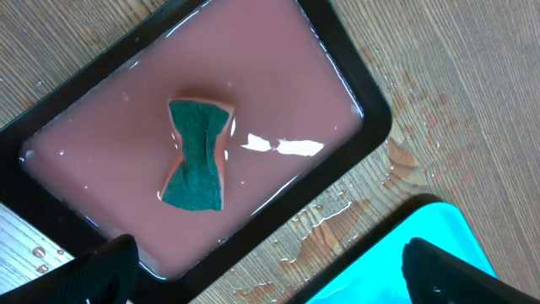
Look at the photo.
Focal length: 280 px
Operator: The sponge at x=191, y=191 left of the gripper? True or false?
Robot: true
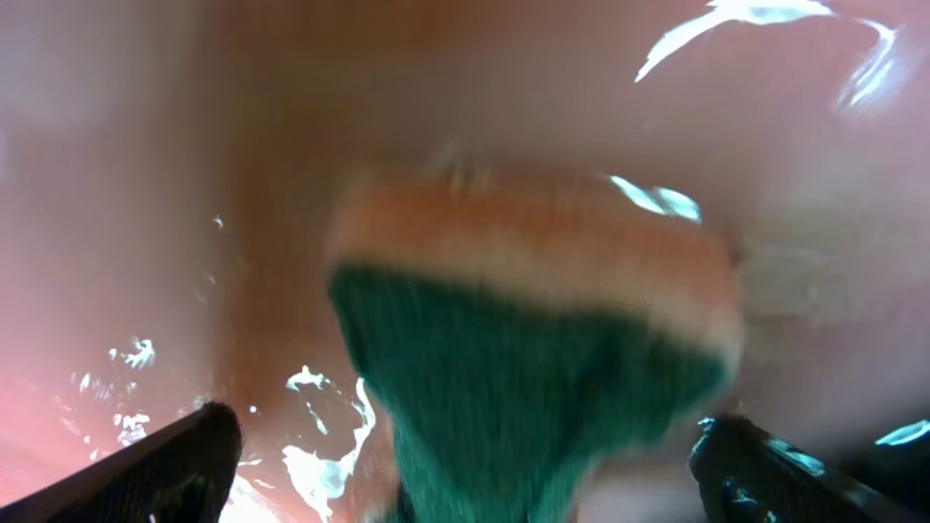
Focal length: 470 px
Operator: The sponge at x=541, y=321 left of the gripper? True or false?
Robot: false
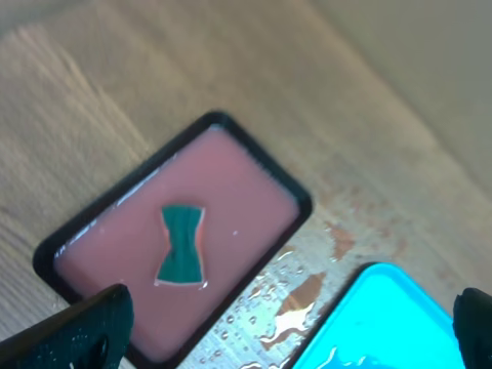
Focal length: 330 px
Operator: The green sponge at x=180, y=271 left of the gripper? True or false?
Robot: true
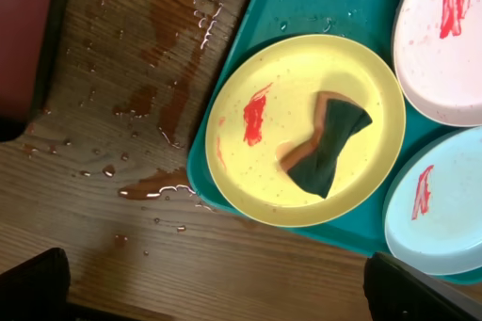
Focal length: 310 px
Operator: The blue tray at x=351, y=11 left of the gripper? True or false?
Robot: false
